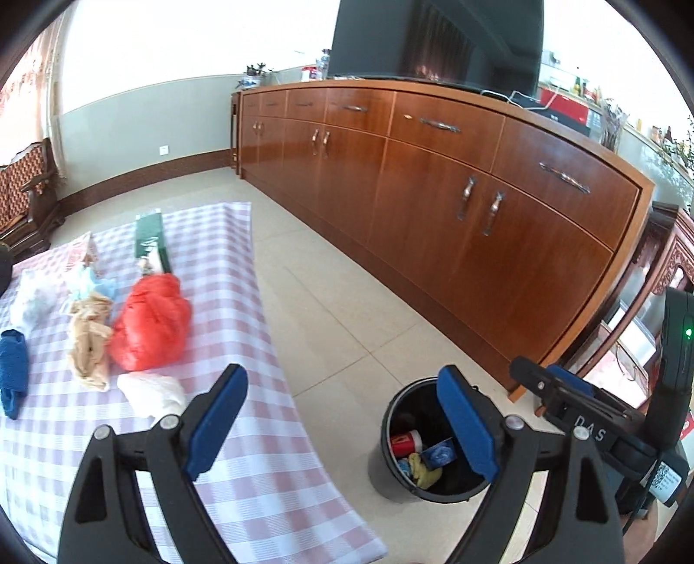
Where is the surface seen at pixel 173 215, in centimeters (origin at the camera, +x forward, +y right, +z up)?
(39.3, -29.5, 14.3)

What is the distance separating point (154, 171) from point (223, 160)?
712 millimetres

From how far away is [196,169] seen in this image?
82.23 inches

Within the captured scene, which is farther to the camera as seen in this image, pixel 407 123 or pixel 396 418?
pixel 407 123

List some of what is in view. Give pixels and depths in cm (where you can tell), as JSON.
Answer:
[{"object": "blue cloth", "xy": [13, 372]}, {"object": "green packet", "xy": [149, 238], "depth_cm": 23.5}, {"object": "long wooden cabinet", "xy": [434, 208], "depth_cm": 73.4}, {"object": "crumpled red bag", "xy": [149, 322], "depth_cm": 16.3}, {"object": "tiled floor", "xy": [347, 312], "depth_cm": 92.0}, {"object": "black bin", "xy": [390, 437]}]

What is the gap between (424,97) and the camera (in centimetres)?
59.1

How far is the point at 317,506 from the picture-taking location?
137mm

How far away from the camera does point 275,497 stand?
0.126 meters

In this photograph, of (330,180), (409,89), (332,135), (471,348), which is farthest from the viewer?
(330,180)

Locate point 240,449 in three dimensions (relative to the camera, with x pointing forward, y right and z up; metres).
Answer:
(0.146, -0.065, -0.102)

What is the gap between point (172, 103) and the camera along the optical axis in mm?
1514

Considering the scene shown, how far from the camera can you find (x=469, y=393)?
0.085m

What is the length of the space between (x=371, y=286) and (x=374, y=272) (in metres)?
0.067

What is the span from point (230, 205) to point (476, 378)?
83.6 centimetres

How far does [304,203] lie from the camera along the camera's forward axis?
1.316 meters

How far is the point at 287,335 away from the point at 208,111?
230.1cm

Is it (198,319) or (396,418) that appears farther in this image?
(396,418)

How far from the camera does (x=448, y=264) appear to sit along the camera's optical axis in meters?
0.767
